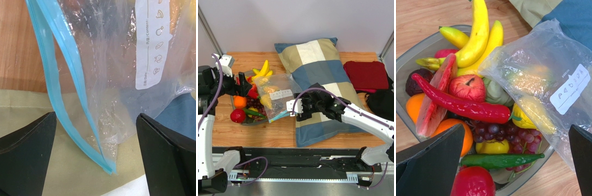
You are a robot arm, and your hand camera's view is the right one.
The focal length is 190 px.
Along where the gripper points, the separation between its tips and the green pepper at <499, 161> is 6 cm.
Along where the gripper points, the separation between its tips and the red chili at <460, 105> is 11 cm.
The side of the gripper that the red fruit at <473, 188> is on is the left.
